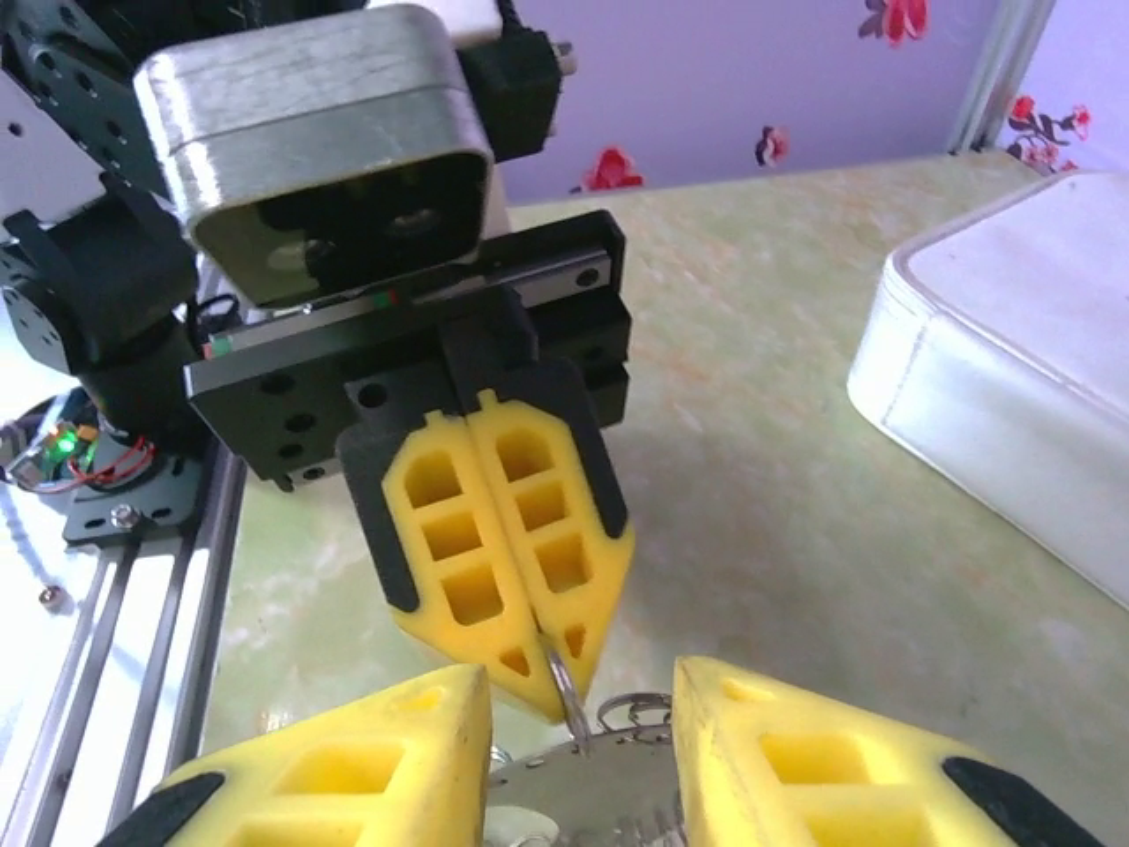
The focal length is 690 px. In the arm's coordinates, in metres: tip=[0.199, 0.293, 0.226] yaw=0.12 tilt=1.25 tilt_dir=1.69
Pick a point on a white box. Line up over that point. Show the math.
White box: pixel (1024, 389)
Where the gripper would land: below the image
Offset right in the image ≈ 0.217 m
Offset up in the image ≈ 0.205 m
Image right, in the arm's axes = (cos(yaw), sin(yaw)) = (cos(0.12), sin(0.12)) = (0.993, 0.120)
Image up, in the arm's axes = (-sin(yaw), cos(yaw)) = (-0.120, 0.993)
Move = offset right × image right + offset up × image up = 0.217 × (0.993, 0.120) + 0.205 × (-0.120, 0.993) = (0.191, 0.230) m
Target = tip + move = (0.199, 0.293) + (0.191, 0.230) = (0.390, 0.523) m
Length of the move = √(0.191² + 0.230²) = 0.299 m
Lined up to begin with (within 0.02 m)? 0.299 ≥ 0.02, so no
